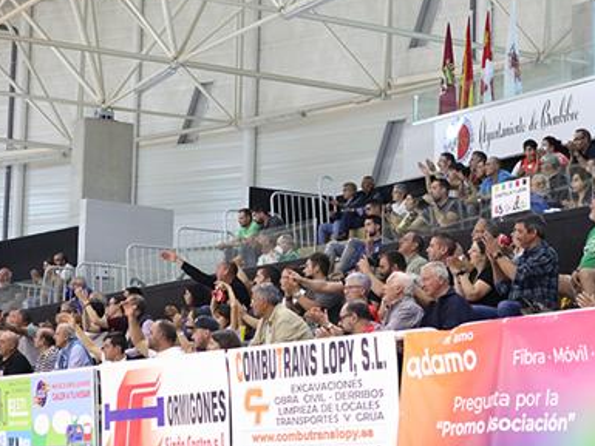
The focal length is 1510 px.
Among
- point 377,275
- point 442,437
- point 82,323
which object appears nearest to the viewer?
point 442,437

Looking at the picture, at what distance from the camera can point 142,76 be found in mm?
33159

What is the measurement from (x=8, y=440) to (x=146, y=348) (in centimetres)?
147

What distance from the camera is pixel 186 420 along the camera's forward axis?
10069mm

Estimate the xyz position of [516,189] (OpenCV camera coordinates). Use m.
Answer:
(2.20, -0.34, 15.06)

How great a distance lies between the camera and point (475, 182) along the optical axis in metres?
16.4

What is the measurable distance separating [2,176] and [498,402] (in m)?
28.8

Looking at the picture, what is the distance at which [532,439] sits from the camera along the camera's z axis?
7190 mm

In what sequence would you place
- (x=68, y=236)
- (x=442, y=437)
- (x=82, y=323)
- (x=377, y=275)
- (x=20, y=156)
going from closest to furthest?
(x=442, y=437) → (x=377, y=275) → (x=82, y=323) → (x=68, y=236) → (x=20, y=156)

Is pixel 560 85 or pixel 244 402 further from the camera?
pixel 560 85

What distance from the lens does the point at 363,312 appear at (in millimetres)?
9430

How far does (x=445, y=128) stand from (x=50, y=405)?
412 inches

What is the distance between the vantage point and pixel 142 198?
33.2 m

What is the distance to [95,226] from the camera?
27733 mm

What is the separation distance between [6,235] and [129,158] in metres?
5.35

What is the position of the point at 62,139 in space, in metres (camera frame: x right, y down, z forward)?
(-5.27, -1.88, 34.14)

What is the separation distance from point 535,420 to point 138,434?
162 inches

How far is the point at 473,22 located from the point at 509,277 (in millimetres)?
17367

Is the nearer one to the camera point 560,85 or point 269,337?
point 269,337

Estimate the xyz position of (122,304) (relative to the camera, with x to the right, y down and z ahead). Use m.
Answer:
(-1.80, 0.84, 15.68)

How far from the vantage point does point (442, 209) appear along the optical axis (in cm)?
1628

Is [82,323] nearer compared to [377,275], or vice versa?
[377,275]

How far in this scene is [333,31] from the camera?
2922cm
